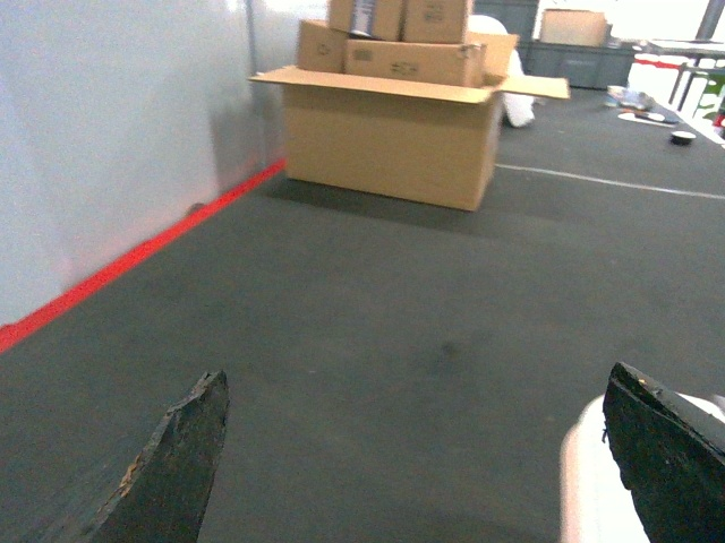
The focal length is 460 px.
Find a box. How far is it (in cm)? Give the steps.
Pixel: (434, 22)
Edge pixels: (404, 22), (467, 22)
Span in the image = 467 − 404 = 63 px
Real span ≈ 12.4 cm
Distance from the camera = focal length × real span / span in the image = 460 × 12.4 / 63 = 90.5 cm
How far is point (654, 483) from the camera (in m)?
0.083
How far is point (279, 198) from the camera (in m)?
1.014
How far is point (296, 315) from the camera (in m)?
0.650
